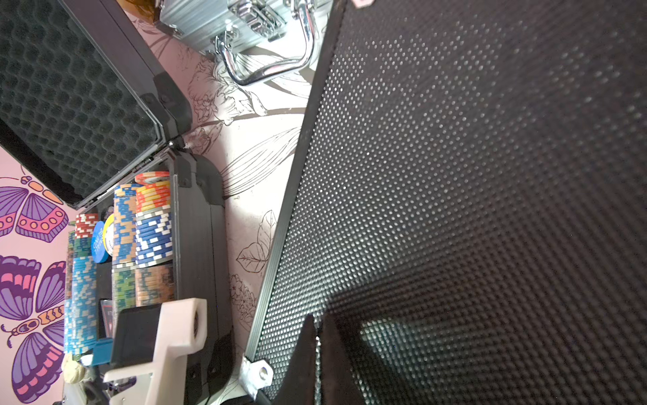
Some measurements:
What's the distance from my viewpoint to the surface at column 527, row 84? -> 6.6 centimeters
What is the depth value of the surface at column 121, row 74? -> 17.9 centimeters
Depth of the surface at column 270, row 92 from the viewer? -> 21.3 centimeters
